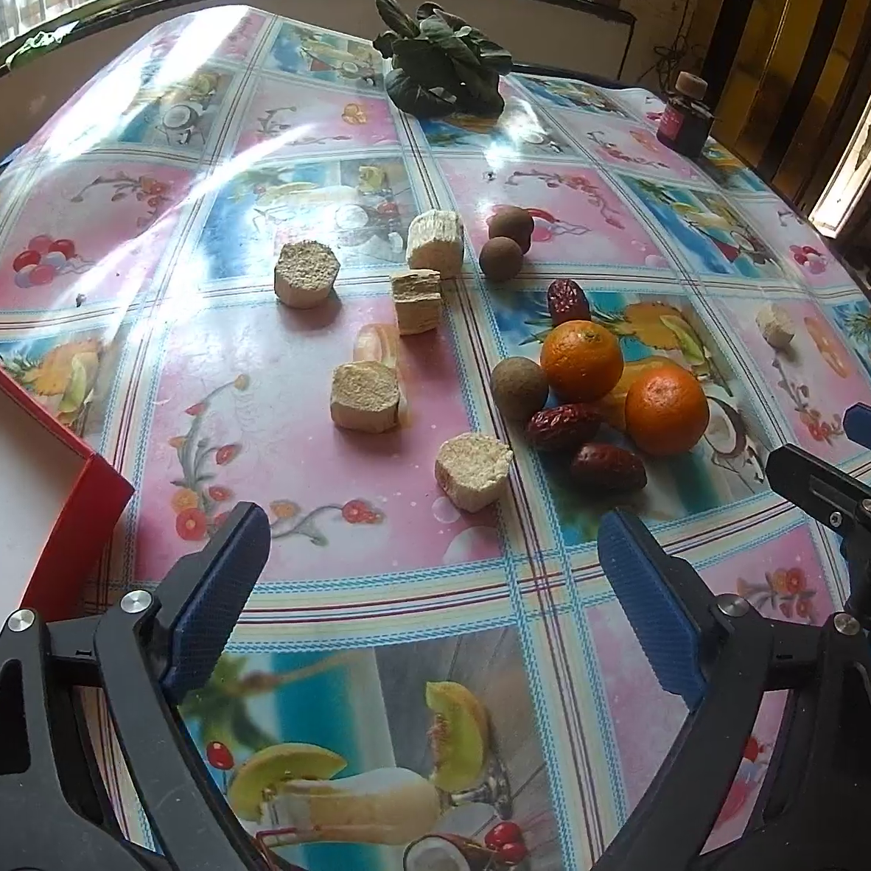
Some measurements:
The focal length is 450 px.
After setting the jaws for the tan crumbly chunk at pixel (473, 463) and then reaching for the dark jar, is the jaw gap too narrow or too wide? too narrow
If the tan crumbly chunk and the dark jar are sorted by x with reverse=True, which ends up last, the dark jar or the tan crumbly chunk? the tan crumbly chunk
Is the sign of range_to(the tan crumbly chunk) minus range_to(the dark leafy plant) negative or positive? negative
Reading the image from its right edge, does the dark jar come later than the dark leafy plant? no
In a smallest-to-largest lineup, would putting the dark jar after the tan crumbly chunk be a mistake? no
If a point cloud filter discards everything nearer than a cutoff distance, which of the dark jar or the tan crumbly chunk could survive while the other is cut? the dark jar
